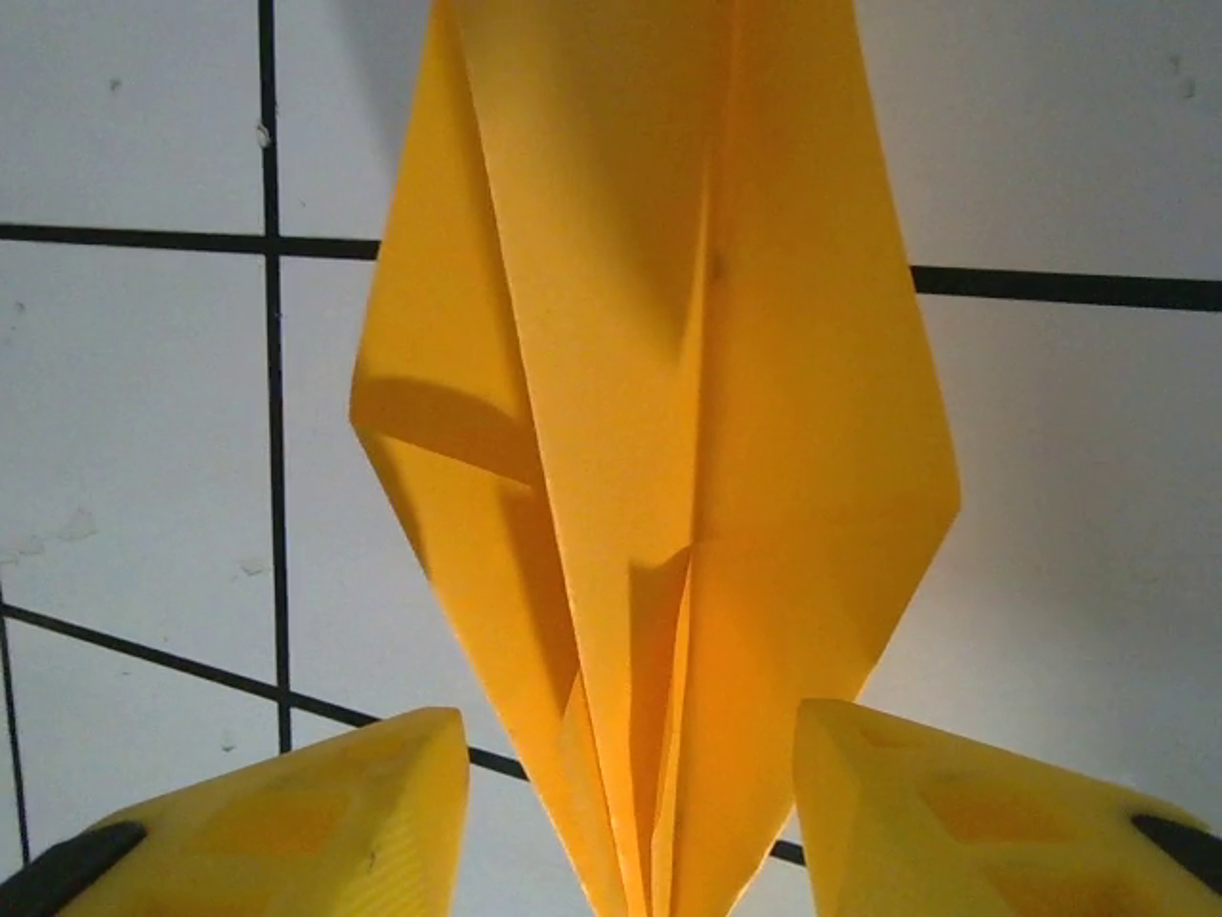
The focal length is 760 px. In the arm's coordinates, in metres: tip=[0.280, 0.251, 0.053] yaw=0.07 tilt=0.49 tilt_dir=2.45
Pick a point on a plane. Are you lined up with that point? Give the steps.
Plane: pixel (669, 383)
Spot straight below the gripper: (669, 689)
Offset right in the image ≈ 0.000 m
Offset up in the image ≈ 0.043 m
Image right, in the arm's axes = (cos(yaw), sin(yaw)) = (cos(0.07), sin(0.07)) = (0.998, 0.070)
Image up, in the arm's axes = (-sin(yaw), cos(yaw)) = (-0.070, 0.998)
Move = offset right × image right + offset up × image up = 0.000 × (0.998, 0.070) + 0.043 × (-0.070, 0.998) = (-0.003, 0.043) m
Target = tip + move = (0.280, 0.251) + (-0.003, 0.043) = (0.277, 0.294) m
Length of the move = √((-0.003)² + 0.043²) = 0.043 m
Lined up (within 0.02 m)? 0.043 ≥ 0.02, so no
